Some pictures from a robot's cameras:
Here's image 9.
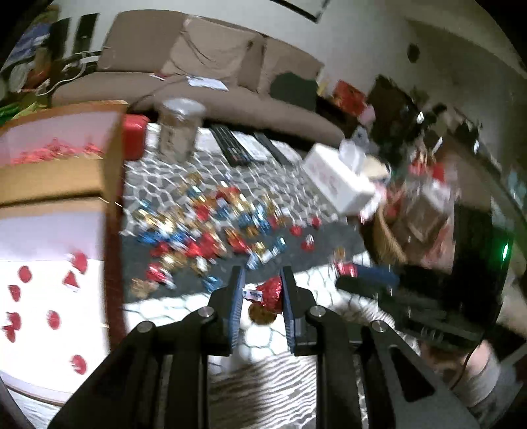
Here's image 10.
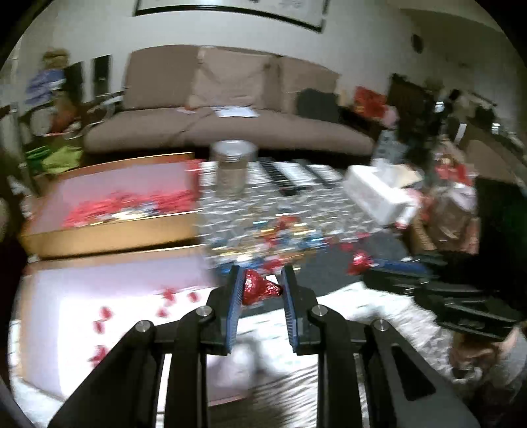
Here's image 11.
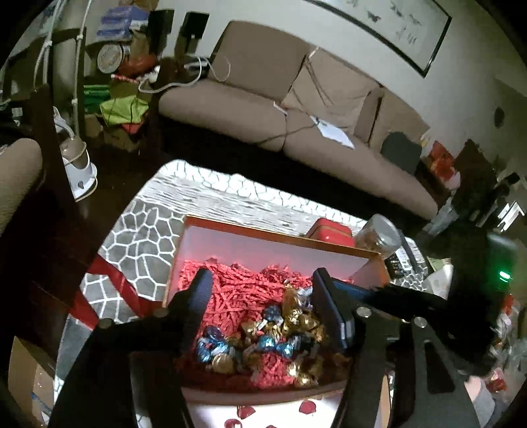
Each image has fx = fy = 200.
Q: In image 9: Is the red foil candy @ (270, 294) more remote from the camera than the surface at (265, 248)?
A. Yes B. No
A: B
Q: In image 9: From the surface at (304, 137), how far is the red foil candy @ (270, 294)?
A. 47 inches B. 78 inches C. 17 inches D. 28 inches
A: A
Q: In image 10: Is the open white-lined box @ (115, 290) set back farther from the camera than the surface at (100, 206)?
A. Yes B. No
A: B
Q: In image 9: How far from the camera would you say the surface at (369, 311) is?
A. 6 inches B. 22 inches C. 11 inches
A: C
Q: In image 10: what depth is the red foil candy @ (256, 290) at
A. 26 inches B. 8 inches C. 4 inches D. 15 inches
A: C
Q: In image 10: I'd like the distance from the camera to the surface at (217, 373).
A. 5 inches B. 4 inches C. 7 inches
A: C
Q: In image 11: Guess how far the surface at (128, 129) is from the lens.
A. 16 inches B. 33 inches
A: B
